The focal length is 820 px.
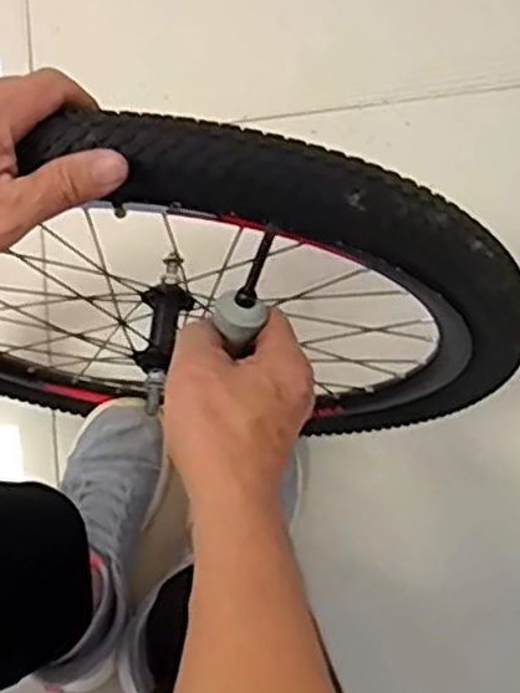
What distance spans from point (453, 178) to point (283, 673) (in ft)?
2.351

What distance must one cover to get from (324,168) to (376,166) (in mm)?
45

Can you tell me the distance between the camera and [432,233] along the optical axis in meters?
0.445

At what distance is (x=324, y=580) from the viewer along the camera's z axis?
3.099ft

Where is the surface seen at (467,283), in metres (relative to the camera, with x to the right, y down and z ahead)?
(0.122, -0.041, 0.498)

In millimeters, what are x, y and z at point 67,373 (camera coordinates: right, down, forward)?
(-193, 23, 812)

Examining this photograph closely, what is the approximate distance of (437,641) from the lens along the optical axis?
90.4cm

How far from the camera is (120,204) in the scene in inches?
17.15

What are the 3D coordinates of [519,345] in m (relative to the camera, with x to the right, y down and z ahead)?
(0.178, -0.005, 0.588)

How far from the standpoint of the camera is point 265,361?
45.2 centimetres

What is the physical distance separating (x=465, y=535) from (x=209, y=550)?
0.591 meters

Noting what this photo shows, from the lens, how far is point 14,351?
0.763m

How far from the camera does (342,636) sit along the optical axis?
0.925 metres

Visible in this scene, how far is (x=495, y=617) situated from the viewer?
0.896 metres

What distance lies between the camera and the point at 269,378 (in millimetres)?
443
